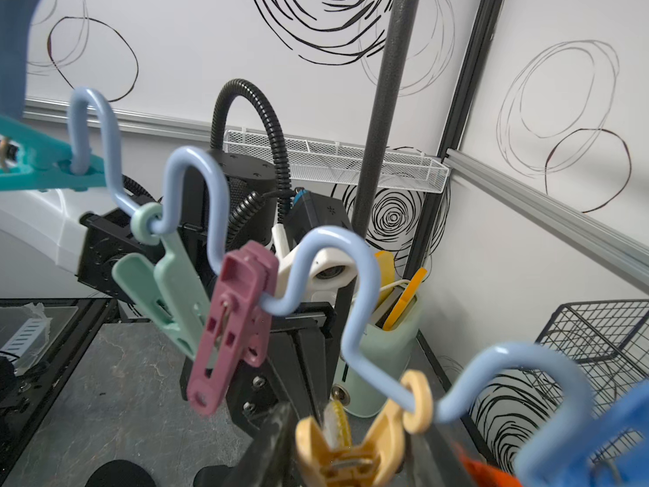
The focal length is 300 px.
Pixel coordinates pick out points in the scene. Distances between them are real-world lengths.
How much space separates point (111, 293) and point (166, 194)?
0.204 metres

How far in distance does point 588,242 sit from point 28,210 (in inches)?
22.82

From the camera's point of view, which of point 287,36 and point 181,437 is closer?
point 181,437

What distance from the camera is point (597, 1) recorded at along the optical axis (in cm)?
37.7

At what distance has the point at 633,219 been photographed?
0.337 metres

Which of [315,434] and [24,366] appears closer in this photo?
[315,434]

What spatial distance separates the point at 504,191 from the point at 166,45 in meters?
0.630

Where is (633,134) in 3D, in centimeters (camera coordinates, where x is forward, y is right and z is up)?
(33.7, 38.8, 12.8)

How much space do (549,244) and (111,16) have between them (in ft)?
2.553

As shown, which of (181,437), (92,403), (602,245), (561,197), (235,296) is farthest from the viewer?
(92,403)

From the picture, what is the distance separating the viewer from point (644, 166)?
1.069 ft

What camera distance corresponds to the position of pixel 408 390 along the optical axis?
7.6 cm

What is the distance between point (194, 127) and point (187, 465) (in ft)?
1.703

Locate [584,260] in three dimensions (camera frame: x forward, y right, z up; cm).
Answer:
(39.3, 37.5, -2.4)

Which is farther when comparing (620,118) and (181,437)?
(181,437)

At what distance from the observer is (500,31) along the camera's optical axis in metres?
0.549

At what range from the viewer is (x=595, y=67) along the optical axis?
0.381 m

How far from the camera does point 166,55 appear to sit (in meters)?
0.531

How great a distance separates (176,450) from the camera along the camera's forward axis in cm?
47.1

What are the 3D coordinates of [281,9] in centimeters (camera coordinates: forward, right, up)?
(52.3, -7.2, 38.0)

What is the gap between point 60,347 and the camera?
59.7cm

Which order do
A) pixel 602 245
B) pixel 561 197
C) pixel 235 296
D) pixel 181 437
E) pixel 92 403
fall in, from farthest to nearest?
pixel 92 403
pixel 181 437
pixel 561 197
pixel 602 245
pixel 235 296

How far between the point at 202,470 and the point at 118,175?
0.460 metres
